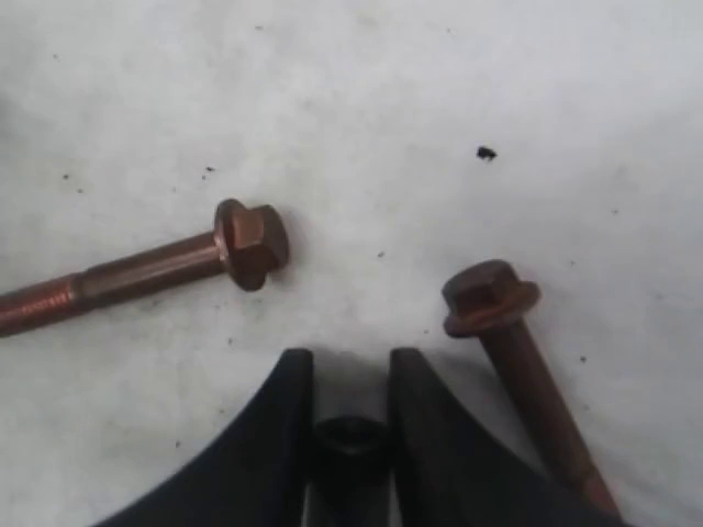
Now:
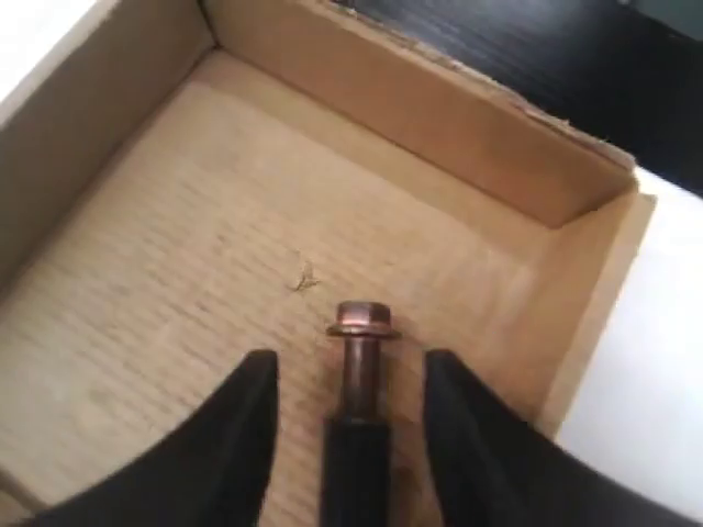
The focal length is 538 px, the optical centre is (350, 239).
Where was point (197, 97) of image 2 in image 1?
out of view
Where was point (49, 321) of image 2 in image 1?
out of view
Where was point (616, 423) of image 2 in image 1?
out of view
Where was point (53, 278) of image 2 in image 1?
out of view
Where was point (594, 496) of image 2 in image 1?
on the gripper
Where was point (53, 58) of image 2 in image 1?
out of view
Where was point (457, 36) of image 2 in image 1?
out of view
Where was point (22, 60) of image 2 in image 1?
out of view
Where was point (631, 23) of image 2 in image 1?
out of view
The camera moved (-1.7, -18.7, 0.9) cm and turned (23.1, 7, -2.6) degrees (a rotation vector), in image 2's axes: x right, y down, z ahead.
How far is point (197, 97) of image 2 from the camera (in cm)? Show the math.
Match in image 1: out of view, so can't triangulate
Depth ≈ 19.1 cm
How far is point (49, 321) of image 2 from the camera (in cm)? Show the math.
Match in image 1: out of view, so can't triangulate
Depth ≈ 16.5 cm
